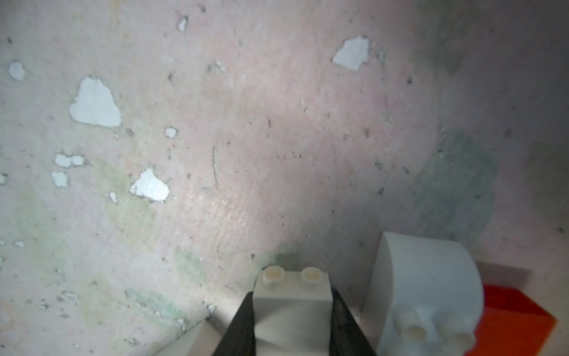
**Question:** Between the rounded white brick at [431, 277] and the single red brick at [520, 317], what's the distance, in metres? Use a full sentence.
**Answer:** Taking depth into account, the rounded white brick at [431, 277] and the single red brick at [520, 317] are 0.039 metres apart.

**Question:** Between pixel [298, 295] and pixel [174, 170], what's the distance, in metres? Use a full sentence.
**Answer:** Taking depth into account, pixel [298, 295] and pixel [174, 170] are 0.069 metres apart.

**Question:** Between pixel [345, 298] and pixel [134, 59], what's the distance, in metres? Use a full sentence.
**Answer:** Taking depth into account, pixel [345, 298] and pixel [134, 59] are 0.127 metres apart.

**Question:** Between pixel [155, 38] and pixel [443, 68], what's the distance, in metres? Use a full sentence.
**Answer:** Taking depth into account, pixel [155, 38] and pixel [443, 68] are 0.101 metres apart.

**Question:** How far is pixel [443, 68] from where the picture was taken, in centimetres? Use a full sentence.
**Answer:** In this image, the depth of pixel [443, 68] is roughly 6.8 centimetres.

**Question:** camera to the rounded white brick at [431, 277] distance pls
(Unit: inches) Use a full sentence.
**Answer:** From where the picture was taken, the rounded white brick at [431, 277] is about 2.8 inches away.

